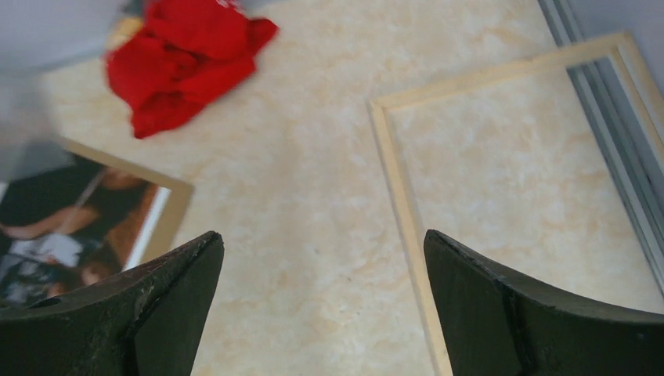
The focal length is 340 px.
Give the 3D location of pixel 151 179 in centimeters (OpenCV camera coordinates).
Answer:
(-27.3, -1.6, 50.8)

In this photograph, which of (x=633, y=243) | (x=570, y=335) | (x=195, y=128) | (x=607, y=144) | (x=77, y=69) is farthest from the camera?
(x=77, y=69)

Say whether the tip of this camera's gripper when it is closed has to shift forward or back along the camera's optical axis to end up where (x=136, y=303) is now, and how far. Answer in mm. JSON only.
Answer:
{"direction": "back", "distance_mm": 67}

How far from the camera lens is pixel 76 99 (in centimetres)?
56.5

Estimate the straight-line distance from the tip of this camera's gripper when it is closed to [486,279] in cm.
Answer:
7.3

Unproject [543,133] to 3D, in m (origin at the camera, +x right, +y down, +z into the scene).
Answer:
(0.273, -0.073, 0.433)

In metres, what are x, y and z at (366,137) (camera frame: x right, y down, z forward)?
(0.047, -0.073, 0.470)

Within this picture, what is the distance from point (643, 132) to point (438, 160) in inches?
9.76

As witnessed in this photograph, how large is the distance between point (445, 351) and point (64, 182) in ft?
1.996

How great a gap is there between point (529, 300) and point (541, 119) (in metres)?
0.443

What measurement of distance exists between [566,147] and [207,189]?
1.597 ft

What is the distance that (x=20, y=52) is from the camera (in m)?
0.575

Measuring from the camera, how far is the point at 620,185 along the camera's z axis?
0.407 meters

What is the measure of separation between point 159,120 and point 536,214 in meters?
0.524

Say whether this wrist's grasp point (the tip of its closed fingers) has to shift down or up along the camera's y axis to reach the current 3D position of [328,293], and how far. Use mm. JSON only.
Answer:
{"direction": "down", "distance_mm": 112}

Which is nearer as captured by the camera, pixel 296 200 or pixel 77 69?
pixel 296 200

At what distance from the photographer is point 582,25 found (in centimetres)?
45.9

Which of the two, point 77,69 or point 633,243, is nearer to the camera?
point 633,243

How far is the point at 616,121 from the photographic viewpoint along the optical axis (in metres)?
0.422

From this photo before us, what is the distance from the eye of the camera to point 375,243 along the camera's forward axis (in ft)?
1.440

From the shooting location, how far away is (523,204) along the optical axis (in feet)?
1.377

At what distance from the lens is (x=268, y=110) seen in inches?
19.79

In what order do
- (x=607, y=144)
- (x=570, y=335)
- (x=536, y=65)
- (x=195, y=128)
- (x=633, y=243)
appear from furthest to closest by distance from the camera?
(x=195, y=128) > (x=536, y=65) > (x=607, y=144) > (x=633, y=243) > (x=570, y=335)

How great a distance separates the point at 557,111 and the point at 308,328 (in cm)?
42.7

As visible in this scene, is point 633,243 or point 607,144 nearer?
point 633,243

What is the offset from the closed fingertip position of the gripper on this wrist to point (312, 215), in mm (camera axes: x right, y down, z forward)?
(-22, 13, 311)

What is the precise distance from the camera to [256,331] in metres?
0.439
